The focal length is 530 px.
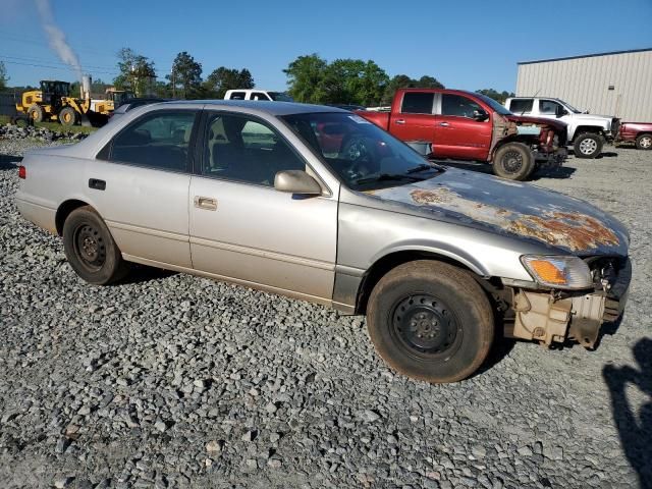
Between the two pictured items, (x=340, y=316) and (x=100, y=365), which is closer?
(x=100, y=365)

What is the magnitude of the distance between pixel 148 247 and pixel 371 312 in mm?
1938

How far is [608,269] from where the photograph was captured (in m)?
3.24

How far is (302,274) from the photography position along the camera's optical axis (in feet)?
11.6

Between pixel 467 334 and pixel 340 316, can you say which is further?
pixel 340 316

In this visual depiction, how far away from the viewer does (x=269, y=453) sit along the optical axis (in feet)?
8.39

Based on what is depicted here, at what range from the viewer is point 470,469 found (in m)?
2.47

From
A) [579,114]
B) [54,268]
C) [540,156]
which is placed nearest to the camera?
[54,268]

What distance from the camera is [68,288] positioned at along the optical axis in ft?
15.1

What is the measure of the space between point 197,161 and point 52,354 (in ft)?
5.37

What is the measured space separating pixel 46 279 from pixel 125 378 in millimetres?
2131

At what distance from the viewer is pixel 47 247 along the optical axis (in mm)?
5738

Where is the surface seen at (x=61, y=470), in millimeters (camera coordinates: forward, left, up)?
(2416, 1205, -1029)

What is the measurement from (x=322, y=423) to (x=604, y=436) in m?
1.45

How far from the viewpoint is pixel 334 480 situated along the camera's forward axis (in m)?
2.39

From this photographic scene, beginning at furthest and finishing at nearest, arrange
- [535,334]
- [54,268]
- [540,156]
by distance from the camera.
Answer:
[540,156], [54,268], [535,334]

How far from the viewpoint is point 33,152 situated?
498 centimetres

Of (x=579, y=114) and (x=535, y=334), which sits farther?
(x=579, y=114)

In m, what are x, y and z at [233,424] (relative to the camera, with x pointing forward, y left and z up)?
(2.77, 0.48, -0.94)

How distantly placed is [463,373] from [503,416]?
322mm

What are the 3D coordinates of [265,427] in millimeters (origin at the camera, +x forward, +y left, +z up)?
(2758, 316, -952)

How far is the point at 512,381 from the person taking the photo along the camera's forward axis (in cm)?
325

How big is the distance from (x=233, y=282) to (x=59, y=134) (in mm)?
20763
